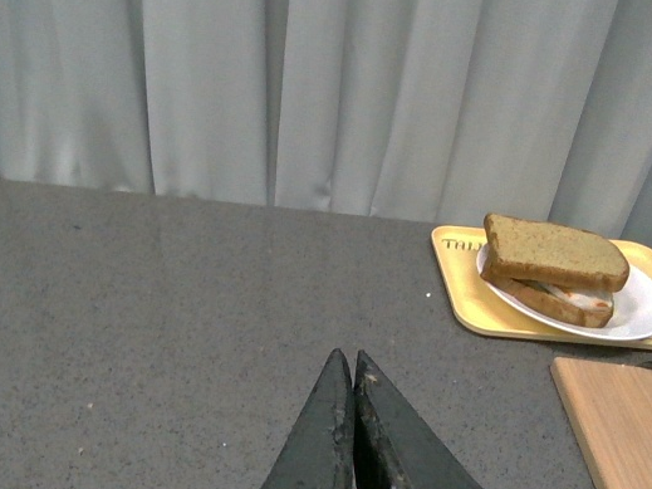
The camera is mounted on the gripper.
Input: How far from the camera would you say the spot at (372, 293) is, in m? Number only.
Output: 0.583
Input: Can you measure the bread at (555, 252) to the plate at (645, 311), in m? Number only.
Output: 0.125
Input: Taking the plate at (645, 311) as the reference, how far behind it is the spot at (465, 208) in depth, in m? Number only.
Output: 0.163
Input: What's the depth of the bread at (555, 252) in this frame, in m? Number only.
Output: 0.555
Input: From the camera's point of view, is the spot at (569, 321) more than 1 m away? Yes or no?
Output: no
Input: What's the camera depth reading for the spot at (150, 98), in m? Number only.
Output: 0.687
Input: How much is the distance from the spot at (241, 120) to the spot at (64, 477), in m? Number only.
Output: 0.494
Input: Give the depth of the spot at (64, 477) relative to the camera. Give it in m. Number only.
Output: 0.336
